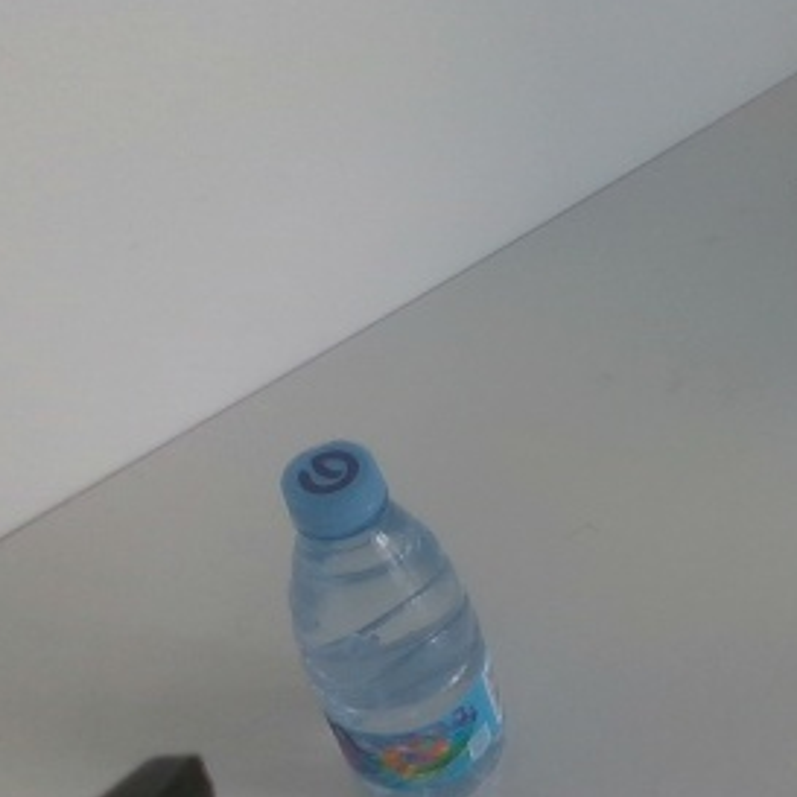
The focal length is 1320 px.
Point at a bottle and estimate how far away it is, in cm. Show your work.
Location: (383, 623)
Opposite edges: (301, 657), (463, 592)
Apparent size = √((463 − 301)² + (657 − 592)²) = 175 px
Actual size ≈ 6.1 cm
Distance from the camera = focal length × actual size ÷ apparent size = 1320 × 6.1 ÷ 175 = 46.0 cm
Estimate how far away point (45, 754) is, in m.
0.572
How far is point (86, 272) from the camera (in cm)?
62.8
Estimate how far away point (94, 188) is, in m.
0.609
